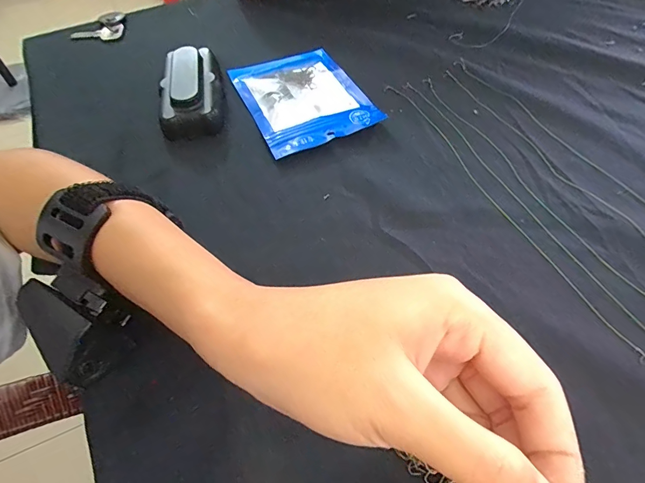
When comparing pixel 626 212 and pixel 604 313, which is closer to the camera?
pixel 604 313

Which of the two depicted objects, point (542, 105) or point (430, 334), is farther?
point (542, 105)

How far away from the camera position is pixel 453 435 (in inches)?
4.03

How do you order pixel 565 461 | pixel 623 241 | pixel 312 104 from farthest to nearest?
pixel 312 104 > pixel 623 241 > pixel 565 461

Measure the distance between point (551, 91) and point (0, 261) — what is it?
0.443m

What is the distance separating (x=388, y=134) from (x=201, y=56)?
0.193m

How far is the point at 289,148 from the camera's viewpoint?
1.016 feet

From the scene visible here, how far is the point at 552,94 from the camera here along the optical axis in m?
0.361

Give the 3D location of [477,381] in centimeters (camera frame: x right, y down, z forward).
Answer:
(5.4, 4.9, 13.9)

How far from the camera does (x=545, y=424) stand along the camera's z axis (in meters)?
0.119

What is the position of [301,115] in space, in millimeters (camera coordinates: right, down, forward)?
(-18, -110, 343)

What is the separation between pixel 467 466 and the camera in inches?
4.00

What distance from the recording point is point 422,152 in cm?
30.9

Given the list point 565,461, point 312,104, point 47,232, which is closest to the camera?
point 565,461

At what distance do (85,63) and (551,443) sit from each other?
1.866 feet

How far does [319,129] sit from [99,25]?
0.320m

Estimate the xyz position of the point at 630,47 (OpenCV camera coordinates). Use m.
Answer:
(0.309, -0.195, 0.396)

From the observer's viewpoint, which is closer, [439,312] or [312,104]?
[439,312]

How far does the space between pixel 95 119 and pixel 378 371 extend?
0.607 m

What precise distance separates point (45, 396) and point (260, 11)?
49.0 centimetres

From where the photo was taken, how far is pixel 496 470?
101 mm

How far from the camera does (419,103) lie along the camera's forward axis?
1.155 feet

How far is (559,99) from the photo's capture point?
35.7 centimetres
